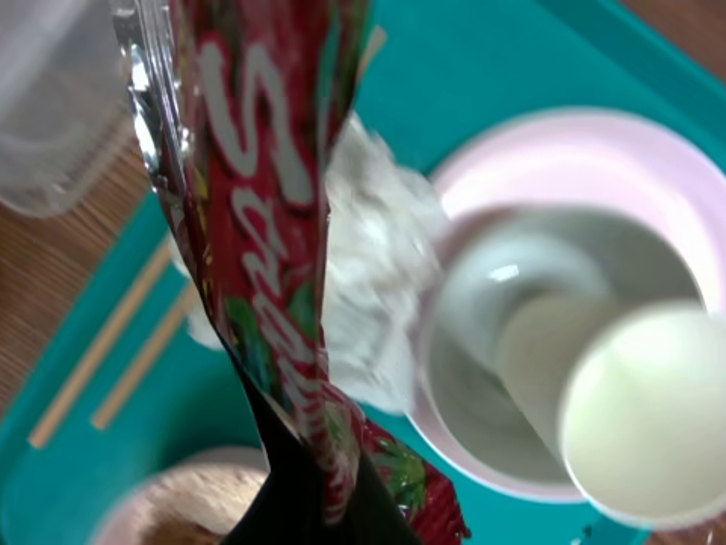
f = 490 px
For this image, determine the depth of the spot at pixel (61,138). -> 22.6 cm.
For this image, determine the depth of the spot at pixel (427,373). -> 22.2 cm.
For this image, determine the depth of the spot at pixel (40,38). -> 13.3 cm.
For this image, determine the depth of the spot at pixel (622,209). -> 25.2 cm.
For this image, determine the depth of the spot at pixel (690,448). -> 17.9 cm.
